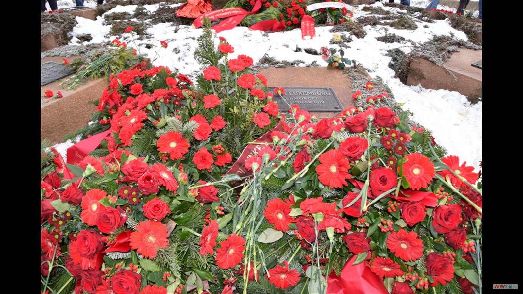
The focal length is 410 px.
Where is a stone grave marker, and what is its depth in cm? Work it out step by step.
Pixel: (309, 99)
Edge pixels: (274, 97), (340, 101)
Span in the image = sqrt((340 - 274)**2 + (101 - 97)**2) = 66 px
Real span ~ 40.9 cm
Depth = focal length * real span / span in the image = 410 * 40.9 / 66 = 254.1 cm
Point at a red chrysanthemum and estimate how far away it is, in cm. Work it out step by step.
Pixel: (458, 170)
Edge pixels: (441, 160), (475, 182)
Span in the image = sqrt((475 - 441)**2 + (182 - 160)**2) = 40 px
Real span ~ 12.0 cm
Depth = focal length * real span / span in the image = 410 * 12.0 / 40 = 123.0 cm
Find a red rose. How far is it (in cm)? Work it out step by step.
Pixel: (439, 268)
Edge pixels: (431, 252), (446, 284)
Span in the image = sqrt((446 - 431)**2 + (284 - 252)**2) = 35 px
Real span ~ 9.7 cm
Depth = focal length * real span / span in the image = 410 * 9.7 / 35 = 113.6 cm
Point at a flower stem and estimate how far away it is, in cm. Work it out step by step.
Pixel: (459, 193)
Edge pixels: (435, 174), (482, 212)
Span in the image = sqrt((482 - 435)**2 + (212 - 174)**2) = 60 px
Real span ~ 16.8 cm
Depth = focal length * real span / span in the image = 410 * 16.8 / 60 = 114.8 cm
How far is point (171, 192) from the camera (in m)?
1.319
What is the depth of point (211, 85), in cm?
183.6
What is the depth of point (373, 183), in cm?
114.7
